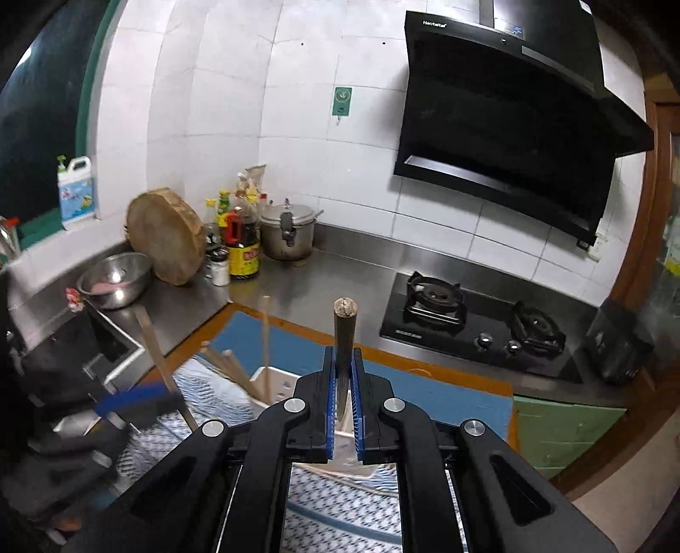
1. Give me the depth of point <337, 128>. (Unit: centimeters)
90.0
2. Give me the depth of the white utensil holder @ <271, 383>. (Unit: centimeters)
34.2
3. Give me the depth of the counter @ <297, 289>. (Unit: centimeters)
83.9
